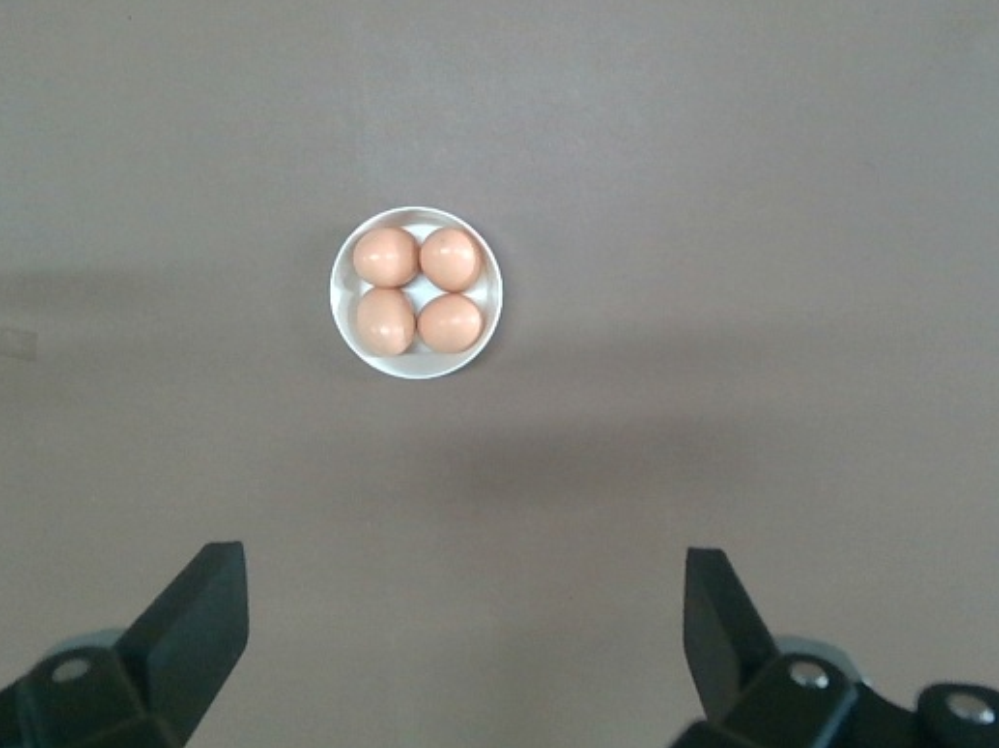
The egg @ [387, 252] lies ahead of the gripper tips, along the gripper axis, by 35.2 centimeters.
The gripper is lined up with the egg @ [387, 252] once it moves 7.7 centimeters to the left and 4.7 centimeters up.
